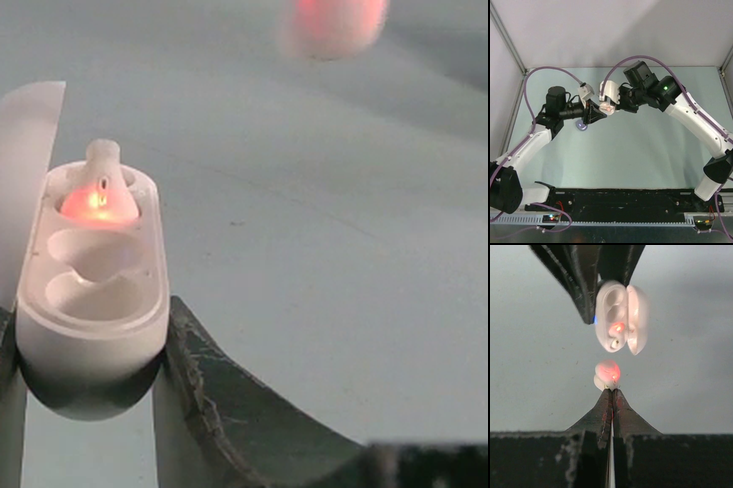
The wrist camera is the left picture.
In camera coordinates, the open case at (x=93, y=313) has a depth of 0.113 meters.
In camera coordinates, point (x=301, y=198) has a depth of 0.443 meters.
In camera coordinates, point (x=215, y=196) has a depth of 0.426 meters.
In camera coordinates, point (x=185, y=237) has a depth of 0.408 meters.
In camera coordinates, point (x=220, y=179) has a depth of 0.431 meters.
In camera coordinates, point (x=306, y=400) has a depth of 0.389 meters.
